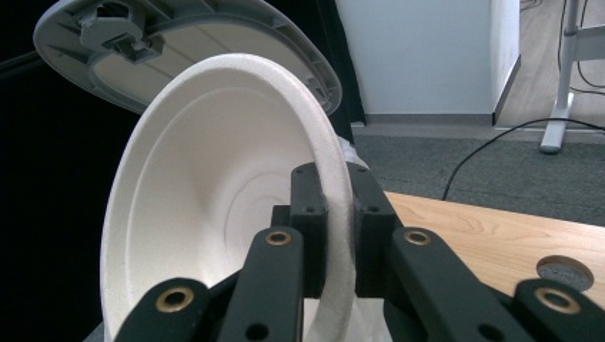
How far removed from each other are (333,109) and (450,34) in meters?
1.508

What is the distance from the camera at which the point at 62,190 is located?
89.1cm

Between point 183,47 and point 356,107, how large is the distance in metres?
1.907

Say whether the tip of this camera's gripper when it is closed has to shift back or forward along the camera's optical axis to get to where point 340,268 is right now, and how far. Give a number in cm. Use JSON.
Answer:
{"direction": "back", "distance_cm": 2.9}

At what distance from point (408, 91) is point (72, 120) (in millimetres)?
1597

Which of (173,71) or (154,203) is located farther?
(173,71)

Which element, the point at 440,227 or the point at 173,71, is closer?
the point at 173,71

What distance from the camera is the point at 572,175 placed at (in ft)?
3.918

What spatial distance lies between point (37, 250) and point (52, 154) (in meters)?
0.272

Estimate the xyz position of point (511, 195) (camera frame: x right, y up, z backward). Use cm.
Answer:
(83.1, -10.1, -122.2)

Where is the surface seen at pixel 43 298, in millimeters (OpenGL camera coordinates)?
(-746, -370, -889)

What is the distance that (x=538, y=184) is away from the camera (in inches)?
48.08

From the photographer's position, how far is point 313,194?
8.9cm

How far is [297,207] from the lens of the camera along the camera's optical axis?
0.082 meters

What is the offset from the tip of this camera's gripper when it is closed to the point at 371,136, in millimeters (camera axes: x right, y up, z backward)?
(427, 223, -1830)

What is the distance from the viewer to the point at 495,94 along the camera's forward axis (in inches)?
62.86

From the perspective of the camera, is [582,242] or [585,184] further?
[585,184]

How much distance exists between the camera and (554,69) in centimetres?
182.8

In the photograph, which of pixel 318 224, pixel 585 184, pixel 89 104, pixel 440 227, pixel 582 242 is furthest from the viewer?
pixel 585 184

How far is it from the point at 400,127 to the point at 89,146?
1594 millimetres

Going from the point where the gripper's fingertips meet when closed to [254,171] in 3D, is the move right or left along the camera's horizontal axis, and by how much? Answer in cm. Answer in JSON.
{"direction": "left", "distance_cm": 3.9}

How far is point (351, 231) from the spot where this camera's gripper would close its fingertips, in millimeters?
29

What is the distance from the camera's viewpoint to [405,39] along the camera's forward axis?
5.290 ft

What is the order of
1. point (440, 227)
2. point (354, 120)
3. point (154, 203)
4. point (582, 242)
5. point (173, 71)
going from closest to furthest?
1. point (154, 203)
2. point (173, 71)
3. point (582, 242)
4. point (440, 227)
5. point (354, 120)

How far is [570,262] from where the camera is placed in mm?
363

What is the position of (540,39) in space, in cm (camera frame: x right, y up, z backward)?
(169.6, 93.8, -219.2)
